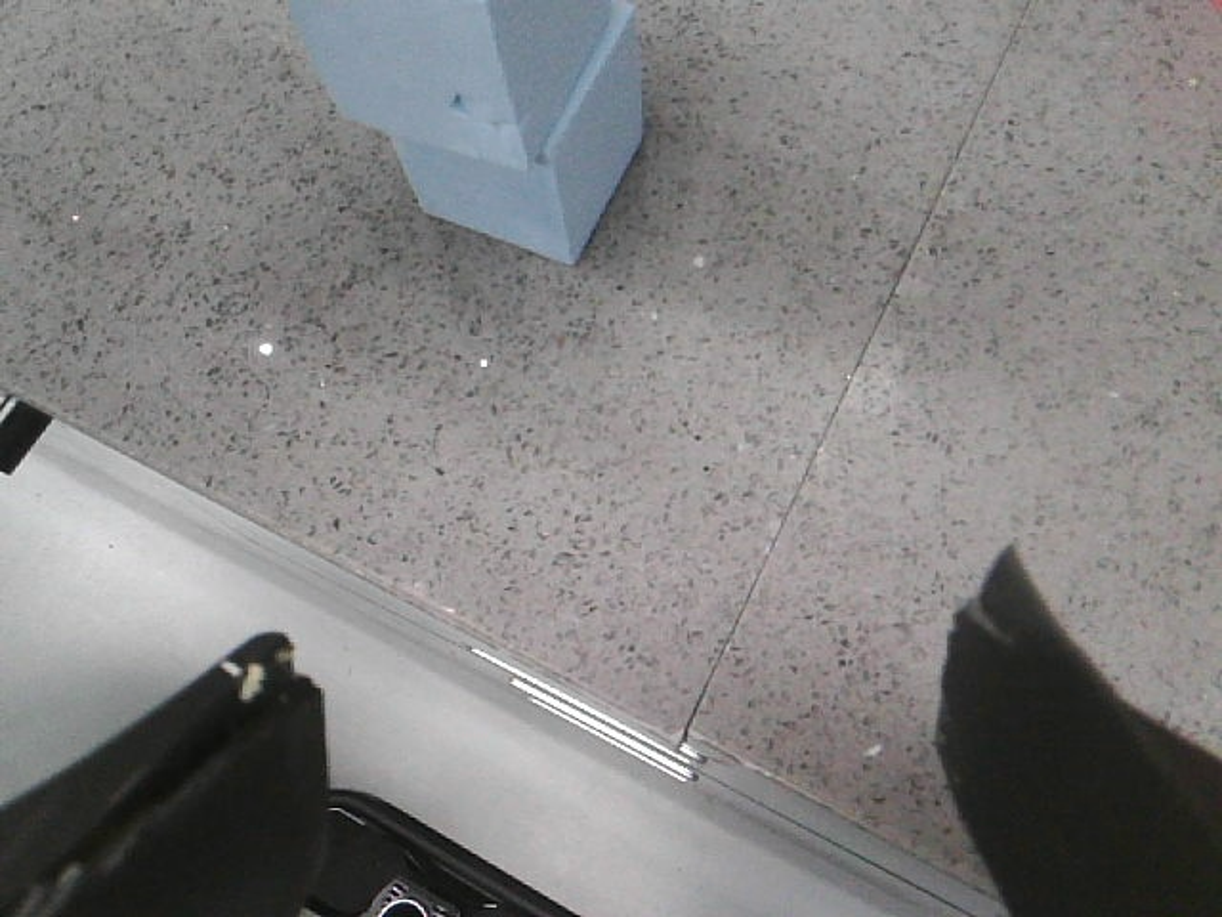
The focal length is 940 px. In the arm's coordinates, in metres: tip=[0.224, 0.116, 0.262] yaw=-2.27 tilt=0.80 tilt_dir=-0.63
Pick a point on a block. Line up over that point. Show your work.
Block: at (545, 209)
Where the gripper would land: (703, 862)
Error right in the image ≈ -0.031 m
Error up in the image ≈ 0.167 m
Image right, in the arm's axes = (cos(yaw), sin(yaw)) = (cos(-2.27), sin(-2.27)) = (-0.644, -0.765)
Image up, in the arm's axes = (-sin(yaw), cos(yaw)) = (0.765, -0.644)
Move = error right * image right + error up * image up = -0.031 * (-0.644, -0.765) + 0.167 * (0.765, -0.644) = (0.148, -0.084) m
Target = tip + move = (0.224, 0.116) + (0.148, -0.084) = (0.372, 0.032) m
Distance to move = sqrt(0.148^2 + (-0.084)^2) = 0.170 m
Lined up before the move (within 0.02 m)? 0.170 >= 0.02, so no
